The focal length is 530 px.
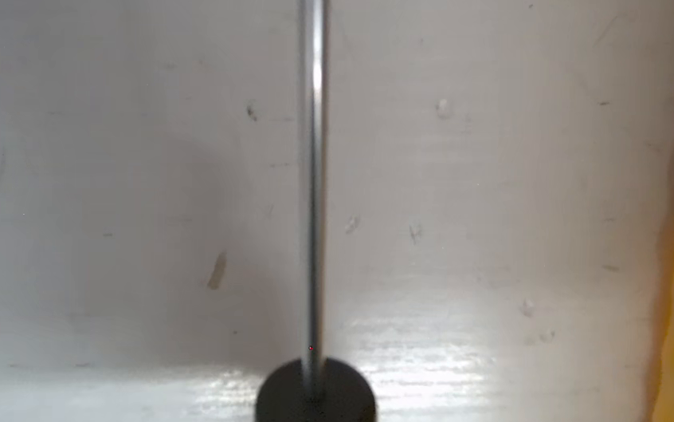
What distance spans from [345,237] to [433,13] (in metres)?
0.045

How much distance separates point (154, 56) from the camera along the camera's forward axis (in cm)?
10.0

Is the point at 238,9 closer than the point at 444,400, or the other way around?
the point at 238,9

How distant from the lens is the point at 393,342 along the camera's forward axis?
4.71 inches

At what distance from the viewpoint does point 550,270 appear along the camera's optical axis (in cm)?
11.9

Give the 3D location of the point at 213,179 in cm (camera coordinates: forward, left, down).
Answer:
(10.7, 2.5, -0.6)

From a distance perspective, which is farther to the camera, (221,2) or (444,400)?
(444,400)

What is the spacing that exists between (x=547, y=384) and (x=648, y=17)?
77 mm

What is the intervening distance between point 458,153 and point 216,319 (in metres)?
0.060

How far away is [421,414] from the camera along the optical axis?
0.125m

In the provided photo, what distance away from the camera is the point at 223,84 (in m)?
0.103

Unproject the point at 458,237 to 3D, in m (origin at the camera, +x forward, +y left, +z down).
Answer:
(0.115, -0.026, 0.005)

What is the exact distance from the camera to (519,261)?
118mm

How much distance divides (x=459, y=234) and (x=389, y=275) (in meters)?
0.017

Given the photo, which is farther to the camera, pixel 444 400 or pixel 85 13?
pixel 444 400

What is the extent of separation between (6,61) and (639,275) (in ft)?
0.448

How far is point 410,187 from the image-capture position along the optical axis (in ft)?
0.366

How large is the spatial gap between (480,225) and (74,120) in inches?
3.30

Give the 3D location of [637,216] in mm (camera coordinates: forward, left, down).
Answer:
(118, -65, 1)

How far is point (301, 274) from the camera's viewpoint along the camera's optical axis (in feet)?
0.371

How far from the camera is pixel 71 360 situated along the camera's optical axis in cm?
11.2
